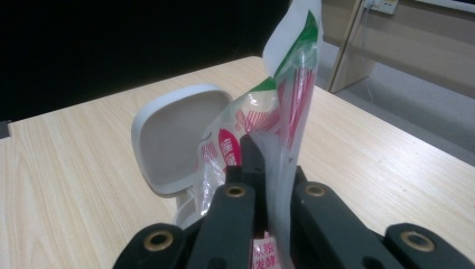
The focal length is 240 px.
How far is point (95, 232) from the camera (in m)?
0.258
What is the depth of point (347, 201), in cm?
31.4
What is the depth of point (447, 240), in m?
0.282
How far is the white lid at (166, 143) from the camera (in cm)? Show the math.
True size ≈ 7.1 cm
Opposite edges: (148, 183), (193, 86)
Apparent size = √((193 - 148)² + (183 - 86)²) = 107 px
Distance from the camera = focal length × true size / apparent size = 240 × 7.1 / 107 = 15.9 cm
